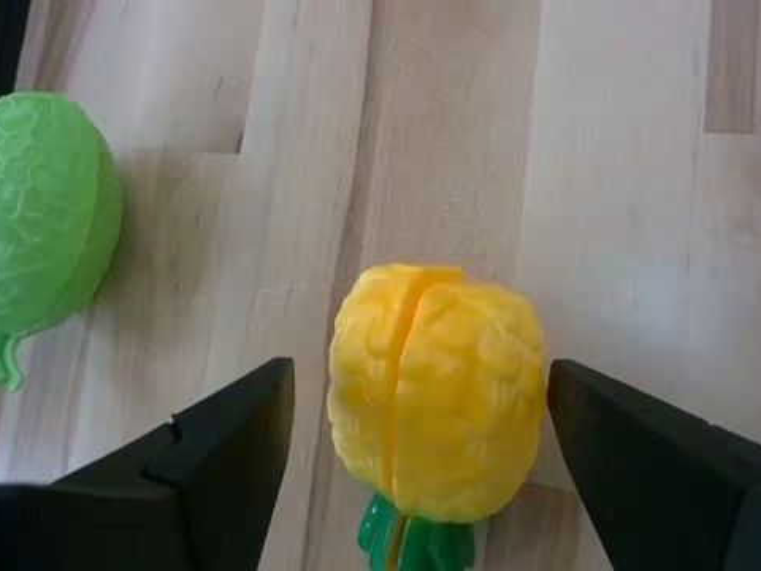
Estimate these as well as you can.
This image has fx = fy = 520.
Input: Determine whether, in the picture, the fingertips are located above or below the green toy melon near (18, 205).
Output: The fingertips appear below the green toy melon near (18, 205) in the picture.
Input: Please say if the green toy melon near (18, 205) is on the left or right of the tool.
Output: left
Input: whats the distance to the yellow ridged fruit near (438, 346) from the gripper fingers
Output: Around 1.4 cm to the yellow ridged fruit near (438, 346).
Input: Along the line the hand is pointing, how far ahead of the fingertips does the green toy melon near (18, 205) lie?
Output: Close to 3.1 cm.
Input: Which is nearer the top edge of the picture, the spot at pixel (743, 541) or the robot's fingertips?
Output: The robot's fingertips are closer to the top edge than the spot at pixel (743, 541).
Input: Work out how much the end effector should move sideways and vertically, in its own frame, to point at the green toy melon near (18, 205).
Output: Aligning the claw with the green toy melon near (18, 205) in the gripper's frame takes 10.1 cm to the left and 3.2 cm up.
